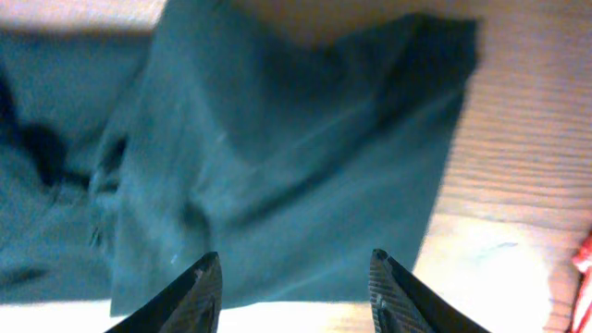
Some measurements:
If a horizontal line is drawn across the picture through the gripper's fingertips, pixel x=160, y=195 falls above it.
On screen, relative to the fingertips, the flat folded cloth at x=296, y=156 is higher.
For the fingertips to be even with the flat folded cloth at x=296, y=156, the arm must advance 90 mm.
